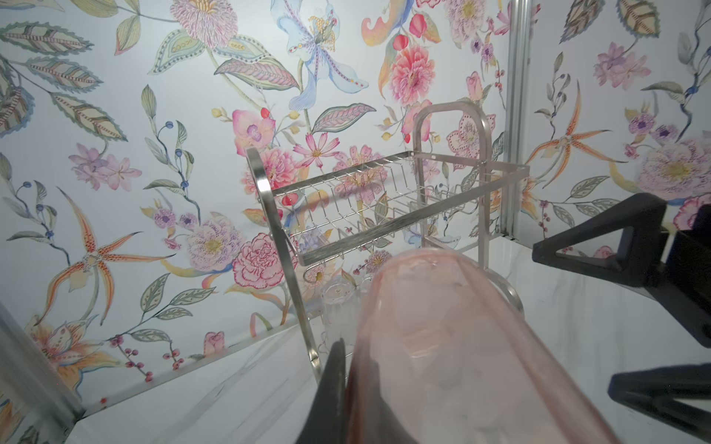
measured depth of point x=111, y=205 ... 0.462 m
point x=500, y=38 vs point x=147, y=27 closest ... point x=147, y=27
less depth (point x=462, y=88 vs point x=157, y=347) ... point x=157, y=347
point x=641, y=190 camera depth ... 0.532 m
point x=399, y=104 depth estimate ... 0.625 m
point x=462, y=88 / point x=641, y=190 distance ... 0.441 m
